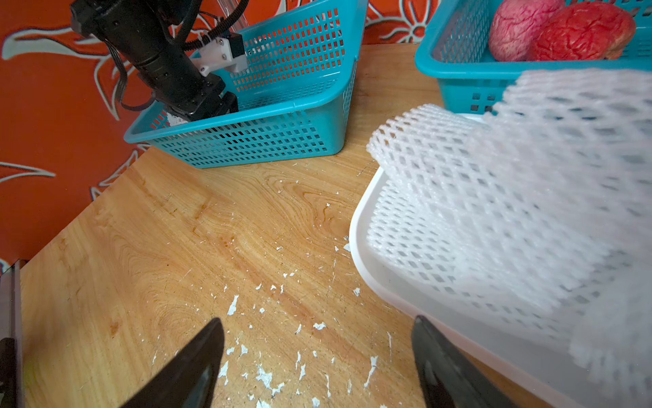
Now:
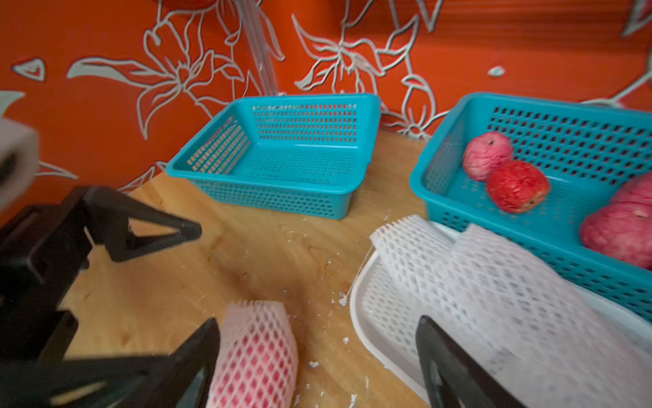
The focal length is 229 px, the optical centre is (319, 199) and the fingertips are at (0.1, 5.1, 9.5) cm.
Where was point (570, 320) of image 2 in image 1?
out of view
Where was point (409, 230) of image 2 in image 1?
[421, 122]
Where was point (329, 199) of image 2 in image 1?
[314, 123]
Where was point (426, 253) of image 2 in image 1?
[451, 143]
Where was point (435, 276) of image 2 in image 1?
[470, 171]
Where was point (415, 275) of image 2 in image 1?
[438, 178]
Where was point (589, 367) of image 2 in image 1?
out of view
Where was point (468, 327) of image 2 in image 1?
[538, 236]
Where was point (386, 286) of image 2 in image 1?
[399, 210]
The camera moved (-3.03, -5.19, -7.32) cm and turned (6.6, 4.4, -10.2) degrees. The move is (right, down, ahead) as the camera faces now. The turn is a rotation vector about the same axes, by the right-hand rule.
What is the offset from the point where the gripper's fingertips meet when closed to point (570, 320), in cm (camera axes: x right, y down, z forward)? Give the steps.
In image 1: out of view, so can't triangulate
Estimated depth ≈ 16.5 cm
Right of the camera ≈ 18.2 cm
Down from the camera ≈ 8.2 cm
From the fingertips = (right, down, depth) - fingertips = (18.2, 8.2, 16.5) - (0.1, 5.1, 9.5) = (18.1, 3.1, 7.0) cm
Would closing now pinch that exact spot? no
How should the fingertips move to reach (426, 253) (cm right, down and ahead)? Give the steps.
In image 1: (451, 143)
Lens distortion: small, but non-square pixels can throw off triangulation
Estimated depth ≈ 22.8 cm
Right of the camera ≈ 10.7 cm
Down from the camera ≈ 5.1 cm
From the fingertips = (right, down, depth) - fingertips = (10.7, 5.1, 22.8) - (0.1, 5.1, 9.5) = (10.6, 0.0, 13.3) cm
Would closing now pinch that exact spot? no
